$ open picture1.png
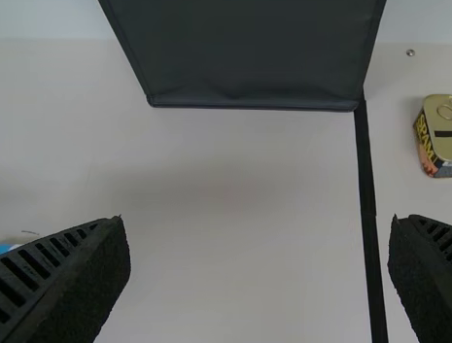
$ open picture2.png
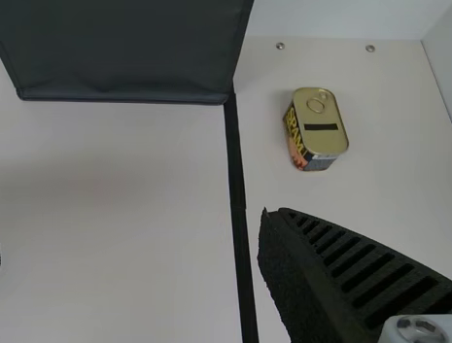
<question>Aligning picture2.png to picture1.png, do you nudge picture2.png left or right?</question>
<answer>right</answer>
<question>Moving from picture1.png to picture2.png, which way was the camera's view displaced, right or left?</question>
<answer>right</answer>
